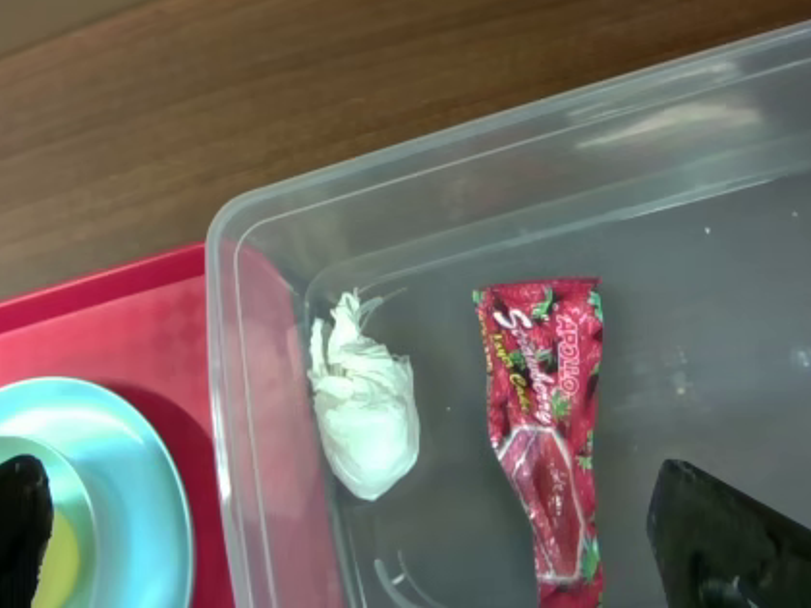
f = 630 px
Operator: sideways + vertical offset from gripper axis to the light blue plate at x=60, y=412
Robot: Aligning the claw with the light blue plate at x=60, y=412 in the tool frame takes 15.6 centimetres left and 14.3 centimetres down.
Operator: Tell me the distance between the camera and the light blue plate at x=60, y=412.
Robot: Along the camera's viewing axis, the light blue plate at x=60, y=412 is 33.5 centimetres out.
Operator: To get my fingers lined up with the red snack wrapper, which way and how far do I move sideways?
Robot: The off-center distance of the red snack wrapper from the gripper centerline is 8.5 centimetres right.
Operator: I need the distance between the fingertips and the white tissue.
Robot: Right now, the white tissue is 18.1 centimetres from the gripper tips.
